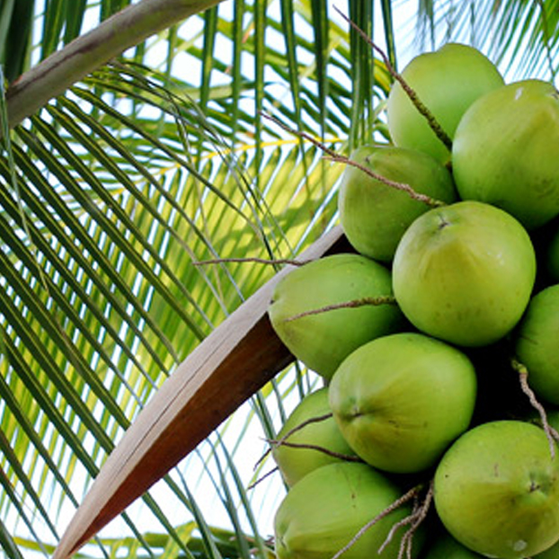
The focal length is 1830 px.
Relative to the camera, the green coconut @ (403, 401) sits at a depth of 2.41 m.
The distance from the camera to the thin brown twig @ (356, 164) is 2.56 m.
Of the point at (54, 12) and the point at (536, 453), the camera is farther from the point at (54, 12).
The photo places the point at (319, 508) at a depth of 2.46 m.
